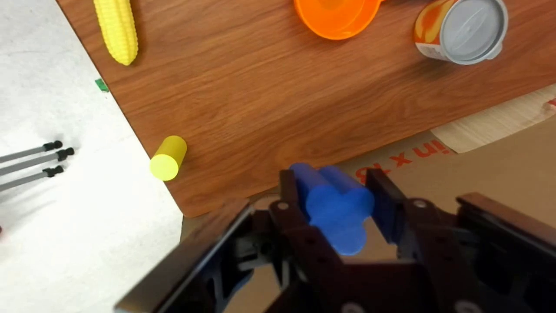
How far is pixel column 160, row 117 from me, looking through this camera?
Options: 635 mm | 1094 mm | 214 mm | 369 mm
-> 369 mm
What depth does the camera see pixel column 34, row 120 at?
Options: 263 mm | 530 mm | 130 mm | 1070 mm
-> 1070 mm
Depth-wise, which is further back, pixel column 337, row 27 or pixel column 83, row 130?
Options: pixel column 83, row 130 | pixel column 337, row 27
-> pixel column 83, row 130
